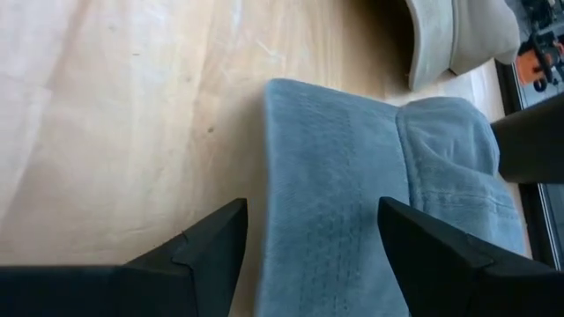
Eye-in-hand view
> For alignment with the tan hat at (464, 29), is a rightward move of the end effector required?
Yes.
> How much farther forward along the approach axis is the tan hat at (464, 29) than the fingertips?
About 0.178 meters.
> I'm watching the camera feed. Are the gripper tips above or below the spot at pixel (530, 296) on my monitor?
Above.
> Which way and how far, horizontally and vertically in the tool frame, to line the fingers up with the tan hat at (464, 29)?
0.148 meters right, 0.076 meters up.
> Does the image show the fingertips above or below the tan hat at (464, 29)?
Below.
